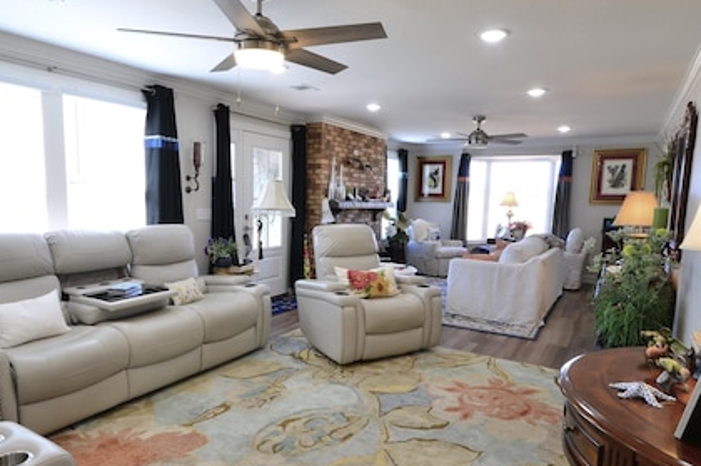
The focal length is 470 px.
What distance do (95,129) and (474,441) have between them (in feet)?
12.3

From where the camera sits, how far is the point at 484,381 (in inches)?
139

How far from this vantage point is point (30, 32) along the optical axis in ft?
10.0

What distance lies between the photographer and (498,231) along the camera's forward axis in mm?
9083

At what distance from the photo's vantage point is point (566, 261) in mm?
7327

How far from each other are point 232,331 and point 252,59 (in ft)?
6.91

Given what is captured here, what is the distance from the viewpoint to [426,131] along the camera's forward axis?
25.8 ft

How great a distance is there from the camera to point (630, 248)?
3751mm

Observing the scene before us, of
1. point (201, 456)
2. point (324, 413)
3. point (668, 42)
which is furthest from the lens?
point (668, 42)

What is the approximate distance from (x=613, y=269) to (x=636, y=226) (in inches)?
39.5

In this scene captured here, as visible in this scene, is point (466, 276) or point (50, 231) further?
point (466, 276)

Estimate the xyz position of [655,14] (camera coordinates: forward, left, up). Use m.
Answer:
(2.93, -1.72, 1.25)

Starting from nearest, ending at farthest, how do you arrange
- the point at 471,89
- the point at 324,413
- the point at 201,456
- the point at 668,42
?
the point at 201,456 → the point at 324,413 → the point at 668,42 → the point at 471,89

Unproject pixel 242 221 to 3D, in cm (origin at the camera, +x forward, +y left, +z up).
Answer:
(550, 131, 14)

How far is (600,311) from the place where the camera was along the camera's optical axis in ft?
13.3

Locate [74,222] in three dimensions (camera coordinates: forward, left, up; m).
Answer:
(3.72, 2.34, 0.08)

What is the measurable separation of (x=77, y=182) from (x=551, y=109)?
523cm

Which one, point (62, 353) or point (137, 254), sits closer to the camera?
point (62, 353)

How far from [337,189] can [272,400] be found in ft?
13.4

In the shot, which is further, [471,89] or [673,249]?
[471,89]

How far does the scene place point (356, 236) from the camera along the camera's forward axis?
4.63 meters

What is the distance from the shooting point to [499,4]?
2.72m

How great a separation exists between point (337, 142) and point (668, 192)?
382 cm
